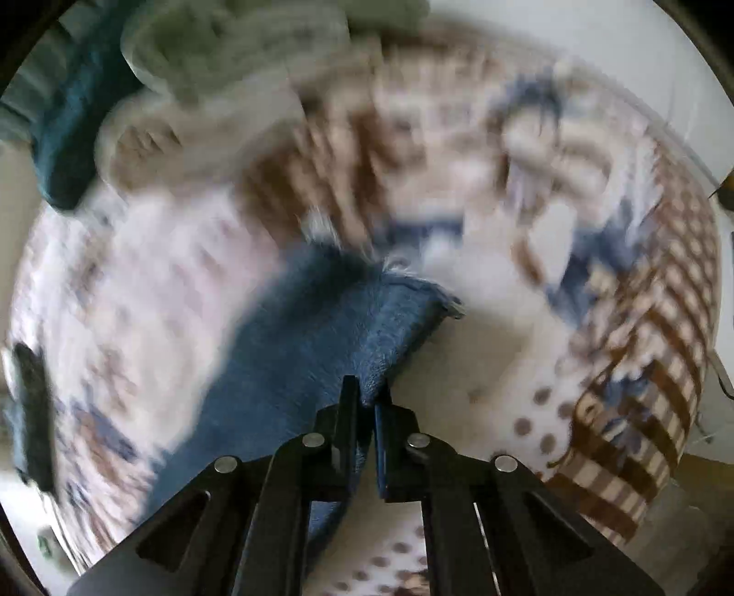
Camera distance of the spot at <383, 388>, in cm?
~10.4 cm
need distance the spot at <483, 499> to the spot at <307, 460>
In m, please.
~0.051 m
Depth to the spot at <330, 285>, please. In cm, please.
~14.3 cm
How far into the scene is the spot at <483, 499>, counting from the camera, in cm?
~6.1 cm
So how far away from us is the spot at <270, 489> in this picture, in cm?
~5.5 cm
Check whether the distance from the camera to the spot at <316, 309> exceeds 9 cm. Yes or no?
yes
